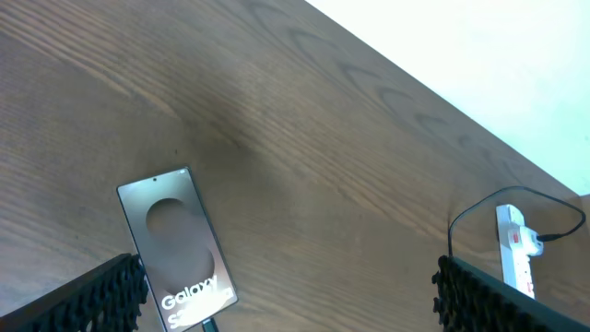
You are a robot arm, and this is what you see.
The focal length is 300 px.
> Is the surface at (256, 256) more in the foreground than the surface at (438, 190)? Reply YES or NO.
YES
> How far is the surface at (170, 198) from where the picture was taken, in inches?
Approximately 12.8 inches
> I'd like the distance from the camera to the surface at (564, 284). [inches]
Approximately 27.0 inches
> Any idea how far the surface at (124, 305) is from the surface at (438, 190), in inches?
Approximately 22.8 inches
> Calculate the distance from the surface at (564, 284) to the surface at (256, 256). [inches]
Approximately 30.0 inches
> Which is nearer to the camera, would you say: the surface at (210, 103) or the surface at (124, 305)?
The surface at (124, 305)
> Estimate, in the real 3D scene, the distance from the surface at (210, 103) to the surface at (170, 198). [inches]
Approximately 5.5 inches
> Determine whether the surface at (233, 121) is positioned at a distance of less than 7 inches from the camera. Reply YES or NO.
NO
